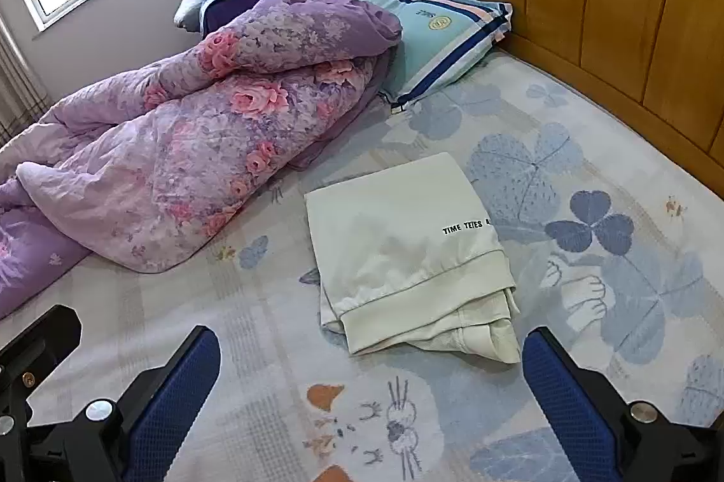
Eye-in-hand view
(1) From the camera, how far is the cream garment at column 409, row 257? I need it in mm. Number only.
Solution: 571
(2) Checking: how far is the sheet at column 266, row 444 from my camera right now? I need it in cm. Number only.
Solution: 47.1
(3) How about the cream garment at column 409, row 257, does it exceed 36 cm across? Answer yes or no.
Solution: No
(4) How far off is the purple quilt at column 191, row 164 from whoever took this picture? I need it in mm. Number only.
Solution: 719
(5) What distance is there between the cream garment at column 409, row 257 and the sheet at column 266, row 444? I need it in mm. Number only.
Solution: 340
